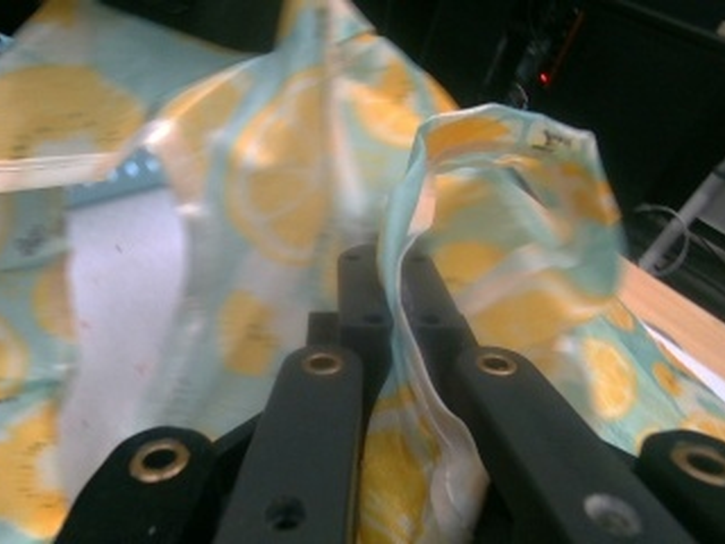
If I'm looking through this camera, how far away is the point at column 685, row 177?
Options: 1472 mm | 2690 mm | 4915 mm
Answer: 1472 mm
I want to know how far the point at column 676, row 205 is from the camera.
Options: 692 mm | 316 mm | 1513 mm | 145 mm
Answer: 1513 mm
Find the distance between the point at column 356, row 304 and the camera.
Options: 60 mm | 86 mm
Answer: 86 mm
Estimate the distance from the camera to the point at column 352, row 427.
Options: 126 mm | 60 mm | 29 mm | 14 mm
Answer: 60 mm
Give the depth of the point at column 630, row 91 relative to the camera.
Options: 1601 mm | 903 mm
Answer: 1601 mm
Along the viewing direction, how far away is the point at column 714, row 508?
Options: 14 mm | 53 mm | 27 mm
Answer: 53 mm
